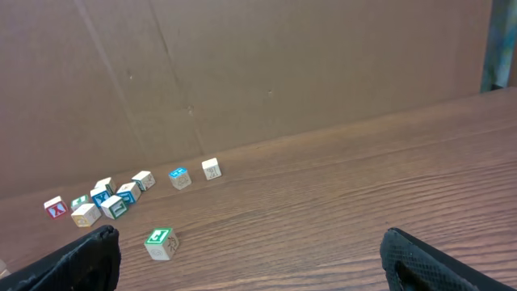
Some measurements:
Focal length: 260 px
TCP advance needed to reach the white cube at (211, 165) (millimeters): 380
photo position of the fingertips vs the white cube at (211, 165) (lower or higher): lower
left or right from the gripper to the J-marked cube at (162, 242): left
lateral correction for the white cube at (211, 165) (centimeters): 9 left
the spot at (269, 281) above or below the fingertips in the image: below
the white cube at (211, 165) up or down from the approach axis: down
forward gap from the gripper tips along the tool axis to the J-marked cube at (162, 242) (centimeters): 19
